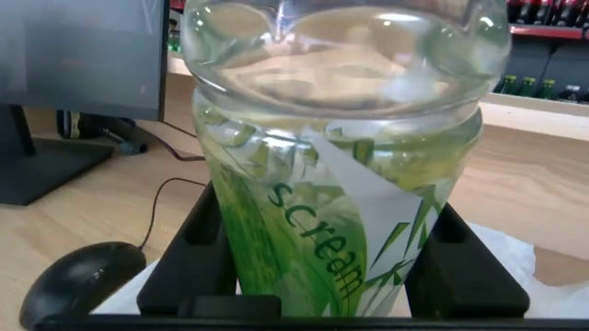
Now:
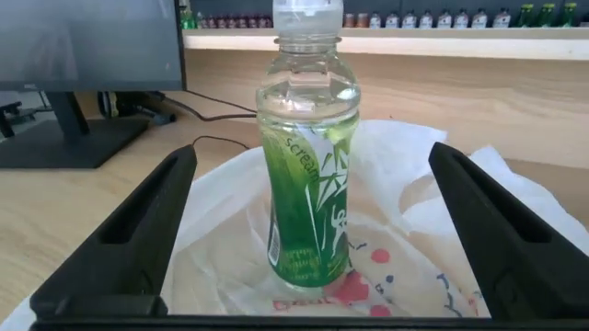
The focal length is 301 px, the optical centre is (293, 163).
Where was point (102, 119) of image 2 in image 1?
[57, 140]
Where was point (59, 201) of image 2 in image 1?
out of view
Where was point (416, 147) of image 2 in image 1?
hidden
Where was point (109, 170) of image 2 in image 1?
[45, 210]
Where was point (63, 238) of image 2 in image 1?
out of view
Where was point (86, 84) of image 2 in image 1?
[37, 98]
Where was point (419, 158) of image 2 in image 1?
hidden
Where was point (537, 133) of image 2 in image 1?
[571, 221]
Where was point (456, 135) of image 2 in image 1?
[475, 211]
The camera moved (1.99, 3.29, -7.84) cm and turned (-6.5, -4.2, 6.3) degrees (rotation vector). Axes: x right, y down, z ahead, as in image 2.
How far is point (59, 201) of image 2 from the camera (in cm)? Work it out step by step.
In image 1: out of view, so can't triangulate
Estimated depth: about 37.8 cm
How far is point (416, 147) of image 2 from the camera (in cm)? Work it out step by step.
In image 1: hidden, so can't triangulate
Estimated depth: about 21.8 cm
